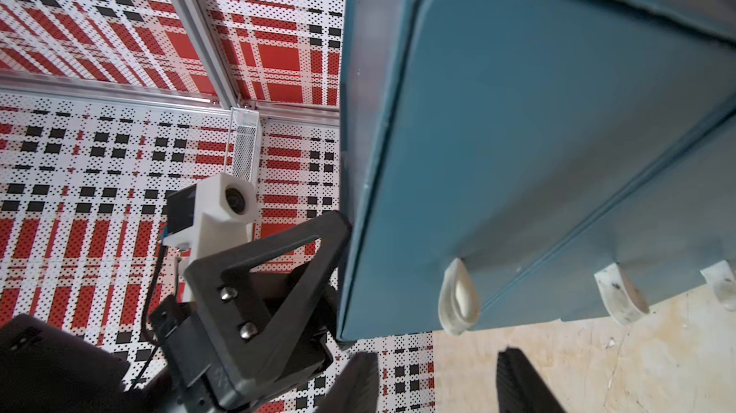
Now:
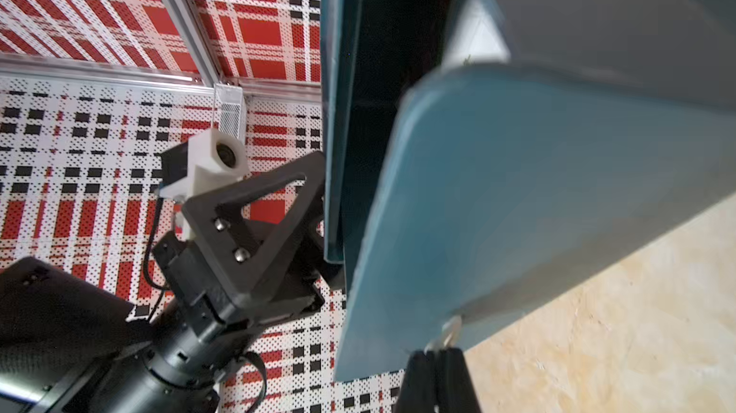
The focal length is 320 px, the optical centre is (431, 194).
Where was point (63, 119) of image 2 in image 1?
[83, 139]
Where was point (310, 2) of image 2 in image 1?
[330, 30]
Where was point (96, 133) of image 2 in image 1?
[114, 153]
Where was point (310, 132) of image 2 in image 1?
[324, 155]
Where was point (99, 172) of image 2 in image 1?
[114, 192]
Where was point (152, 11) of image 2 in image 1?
[174, 36]
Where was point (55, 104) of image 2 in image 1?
[77, 124]
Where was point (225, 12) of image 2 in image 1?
[245, 38]
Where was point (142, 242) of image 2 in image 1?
[151, 264]
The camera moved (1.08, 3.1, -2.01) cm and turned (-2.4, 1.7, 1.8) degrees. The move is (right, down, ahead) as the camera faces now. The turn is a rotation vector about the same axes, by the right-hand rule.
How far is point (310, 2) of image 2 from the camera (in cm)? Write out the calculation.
Same point in image 1: (330, 30)
Lens distortion: small, but non-square pixels can throw off triangulation
Depth by eye ≈ 58.5 cm
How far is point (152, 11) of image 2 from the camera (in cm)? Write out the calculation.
Same point in image 1: (174, 36)
Lens distortion: small, but non-square pixels can throw off triangulation
Depth by eye ≈ 55.3 cm
